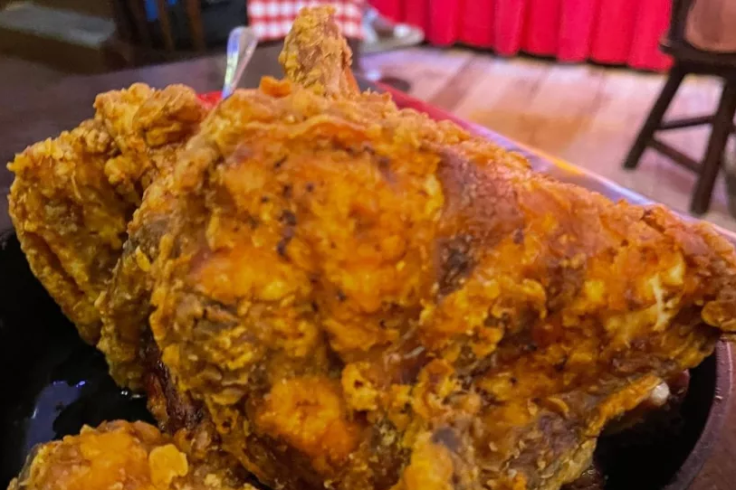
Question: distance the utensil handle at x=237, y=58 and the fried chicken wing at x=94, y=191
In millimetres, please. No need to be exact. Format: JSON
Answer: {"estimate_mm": 182}

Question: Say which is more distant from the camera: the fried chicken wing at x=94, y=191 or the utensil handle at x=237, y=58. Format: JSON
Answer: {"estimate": "utensil handle"}

